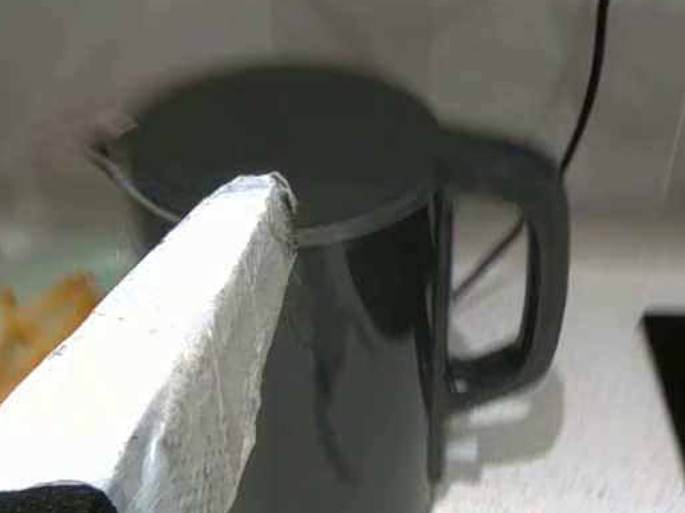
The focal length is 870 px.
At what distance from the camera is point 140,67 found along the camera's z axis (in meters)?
0.607

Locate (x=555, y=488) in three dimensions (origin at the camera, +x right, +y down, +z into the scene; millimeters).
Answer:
(128, 140, 513)

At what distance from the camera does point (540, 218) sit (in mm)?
378

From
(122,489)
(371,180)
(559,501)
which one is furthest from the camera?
(559,501)

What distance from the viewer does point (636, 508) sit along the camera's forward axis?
0.499 metres

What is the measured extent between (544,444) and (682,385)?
0.113 m

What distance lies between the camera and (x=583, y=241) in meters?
0.655

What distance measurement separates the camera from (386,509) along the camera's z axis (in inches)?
17.66

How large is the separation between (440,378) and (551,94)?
257mm

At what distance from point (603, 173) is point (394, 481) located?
30.9cm

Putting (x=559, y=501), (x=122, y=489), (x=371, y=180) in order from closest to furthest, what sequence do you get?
(x=122, y=489) < (x=371, y=180) < (x=559, y=501)

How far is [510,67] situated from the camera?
58.5cm

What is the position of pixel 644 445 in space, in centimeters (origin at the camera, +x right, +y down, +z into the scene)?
(19.2, 12.2, 53.3)

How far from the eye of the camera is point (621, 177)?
2.079 feet

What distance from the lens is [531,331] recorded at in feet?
1.390

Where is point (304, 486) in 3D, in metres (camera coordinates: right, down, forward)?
(-0.015, 0.106, 0.419)

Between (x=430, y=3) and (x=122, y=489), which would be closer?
(x=122, y=489)

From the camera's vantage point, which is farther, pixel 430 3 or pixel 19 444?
pixel 430 3

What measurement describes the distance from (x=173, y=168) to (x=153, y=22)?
10.37 inches

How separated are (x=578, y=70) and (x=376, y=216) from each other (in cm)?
30.4

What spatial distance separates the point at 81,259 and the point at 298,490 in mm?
307

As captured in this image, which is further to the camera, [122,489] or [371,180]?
[371,180]

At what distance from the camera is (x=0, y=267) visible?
668mm
